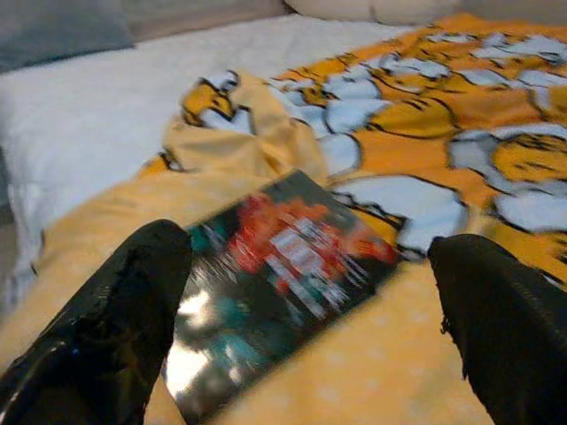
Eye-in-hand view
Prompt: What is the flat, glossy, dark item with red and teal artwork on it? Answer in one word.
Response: Book

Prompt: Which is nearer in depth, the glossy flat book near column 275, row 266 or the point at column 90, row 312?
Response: the point at column 90, row 312

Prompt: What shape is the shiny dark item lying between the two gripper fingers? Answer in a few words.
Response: A flat rectangle

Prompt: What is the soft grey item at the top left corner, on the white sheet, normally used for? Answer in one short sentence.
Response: It is normally used for resting your head or leaning on.

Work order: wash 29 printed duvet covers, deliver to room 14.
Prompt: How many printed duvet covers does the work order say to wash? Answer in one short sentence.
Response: The work order says to wash 29 printed duvet covers.

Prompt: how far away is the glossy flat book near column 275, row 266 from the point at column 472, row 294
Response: 0.209 m

